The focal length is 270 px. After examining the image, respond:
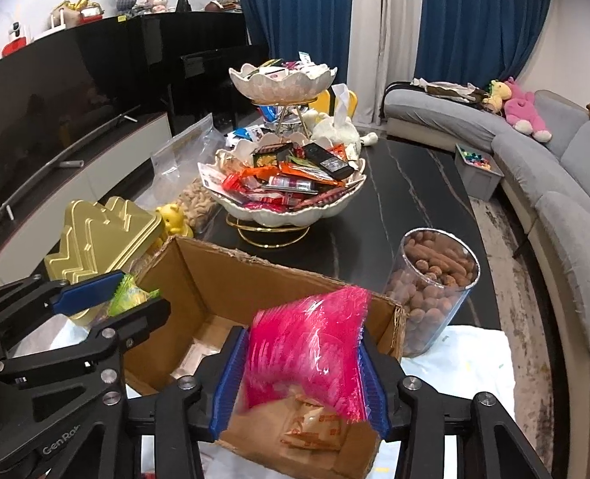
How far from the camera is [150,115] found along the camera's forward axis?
1379mm

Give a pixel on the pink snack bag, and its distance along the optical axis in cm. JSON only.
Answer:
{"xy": [309, 351], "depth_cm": 8.8}

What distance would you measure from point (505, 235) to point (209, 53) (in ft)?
6.784

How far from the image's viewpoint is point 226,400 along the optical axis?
70 millimetres

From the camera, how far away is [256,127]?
0.672m

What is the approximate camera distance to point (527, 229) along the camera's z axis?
2.895 ft

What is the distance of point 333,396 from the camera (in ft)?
0.267

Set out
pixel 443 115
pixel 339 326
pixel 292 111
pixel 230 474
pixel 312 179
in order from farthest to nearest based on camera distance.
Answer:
pixel 443 115 → pixel 292 111 → pixel 312 179 → pixel 230 474 → pixel 339 326

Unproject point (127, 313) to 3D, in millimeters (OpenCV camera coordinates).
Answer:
(-85, 36, 113)

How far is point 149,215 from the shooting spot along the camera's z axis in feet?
1.179

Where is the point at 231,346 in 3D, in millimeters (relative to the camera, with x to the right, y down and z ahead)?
(-24, 39, 92)

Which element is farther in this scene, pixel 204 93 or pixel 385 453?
pixel 204 93

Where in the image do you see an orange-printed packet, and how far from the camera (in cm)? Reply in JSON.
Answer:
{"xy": [314, 426], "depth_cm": 21.9}

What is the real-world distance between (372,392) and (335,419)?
20.4 centimetres

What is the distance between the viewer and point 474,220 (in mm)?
532

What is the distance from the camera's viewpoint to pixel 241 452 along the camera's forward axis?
0.393 ft

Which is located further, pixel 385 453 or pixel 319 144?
pixel 319 144

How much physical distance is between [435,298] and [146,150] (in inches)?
62.87

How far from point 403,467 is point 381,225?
49.9cm
